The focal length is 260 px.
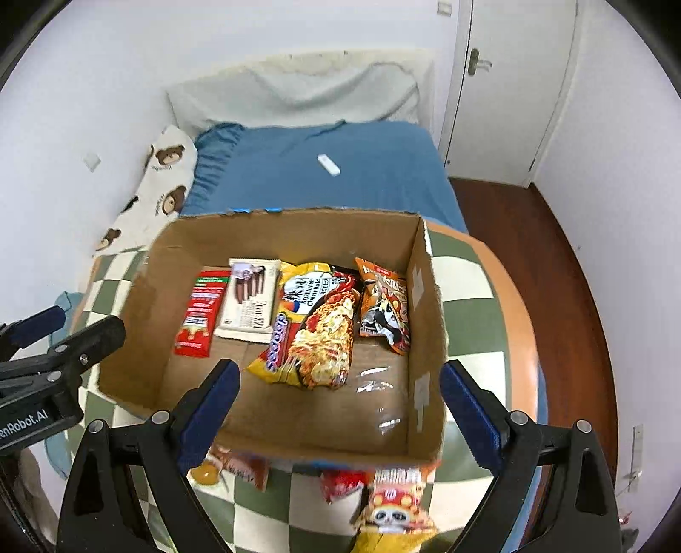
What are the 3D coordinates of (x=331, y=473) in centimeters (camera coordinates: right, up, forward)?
(-0.5, -18.3, 21.0)

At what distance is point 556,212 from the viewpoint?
1.320 metres

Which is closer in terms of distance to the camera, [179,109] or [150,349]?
[150,349]

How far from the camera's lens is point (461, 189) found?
1538 millimetres

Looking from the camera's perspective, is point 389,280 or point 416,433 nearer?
point 416,433

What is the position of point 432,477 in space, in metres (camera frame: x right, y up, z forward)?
(0.100, -0.199, 0.207)

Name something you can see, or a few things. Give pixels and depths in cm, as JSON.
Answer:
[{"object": "red packet", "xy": [343, 485], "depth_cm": 20.1}]

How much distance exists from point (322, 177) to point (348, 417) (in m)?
0.941

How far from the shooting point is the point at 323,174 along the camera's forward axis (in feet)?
3.288

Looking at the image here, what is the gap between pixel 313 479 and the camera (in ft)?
0.736

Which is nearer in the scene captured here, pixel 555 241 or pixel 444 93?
pixel 444 93

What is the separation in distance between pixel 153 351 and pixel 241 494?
0.210 meters

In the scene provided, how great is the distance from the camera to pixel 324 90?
1.081 meters

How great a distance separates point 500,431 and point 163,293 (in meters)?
0.371

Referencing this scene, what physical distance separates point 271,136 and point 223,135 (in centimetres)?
29.1

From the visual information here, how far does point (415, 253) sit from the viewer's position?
28.9 cm

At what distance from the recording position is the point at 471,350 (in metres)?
0.263

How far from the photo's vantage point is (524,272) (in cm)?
119.9
